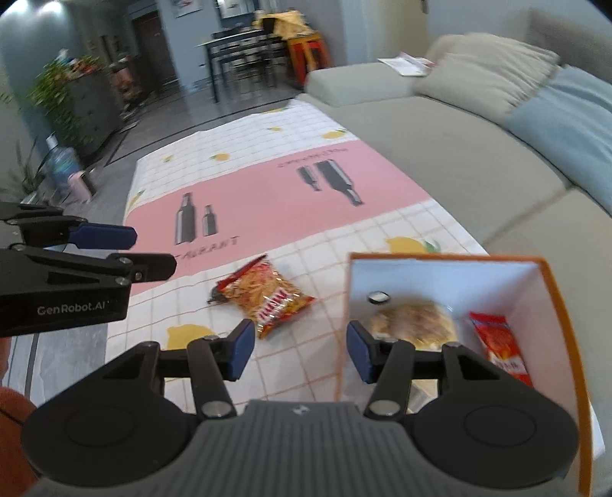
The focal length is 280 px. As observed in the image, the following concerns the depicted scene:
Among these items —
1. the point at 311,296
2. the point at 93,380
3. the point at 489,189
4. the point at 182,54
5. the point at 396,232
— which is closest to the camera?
the point at 93,380

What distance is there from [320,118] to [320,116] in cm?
1.8

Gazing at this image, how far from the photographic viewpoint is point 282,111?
879 millimetres

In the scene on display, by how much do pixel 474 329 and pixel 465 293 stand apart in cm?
5.5

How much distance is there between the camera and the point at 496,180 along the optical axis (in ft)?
1.577

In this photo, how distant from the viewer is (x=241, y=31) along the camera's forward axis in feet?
9.299

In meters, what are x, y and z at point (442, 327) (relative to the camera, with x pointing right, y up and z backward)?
(0.128, -0.063, -0.233)

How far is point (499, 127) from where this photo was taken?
0.625 meters

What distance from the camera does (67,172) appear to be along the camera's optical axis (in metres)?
1.729

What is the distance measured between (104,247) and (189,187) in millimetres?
478

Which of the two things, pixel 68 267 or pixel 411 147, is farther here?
pixel 411 147

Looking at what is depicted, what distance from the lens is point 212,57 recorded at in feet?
8.327

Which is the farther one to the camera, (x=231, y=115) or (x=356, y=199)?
(x=231, y=115)

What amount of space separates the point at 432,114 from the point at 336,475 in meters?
0.910

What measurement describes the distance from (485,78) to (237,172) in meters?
0.824

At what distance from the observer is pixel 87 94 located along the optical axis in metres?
1.980

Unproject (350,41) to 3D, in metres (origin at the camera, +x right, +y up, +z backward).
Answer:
(0.416, 1.863, -1.911)

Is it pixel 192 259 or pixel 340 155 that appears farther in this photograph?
pixel 340 155

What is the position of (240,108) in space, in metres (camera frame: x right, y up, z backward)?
(-0.606, 1.451, -2.467)

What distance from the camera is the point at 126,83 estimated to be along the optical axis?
139.58 inches

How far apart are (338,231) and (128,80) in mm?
5332

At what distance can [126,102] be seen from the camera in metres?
3.464

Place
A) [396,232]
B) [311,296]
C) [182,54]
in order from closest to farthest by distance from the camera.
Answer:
[311,296] → [396,232] → [182,54]
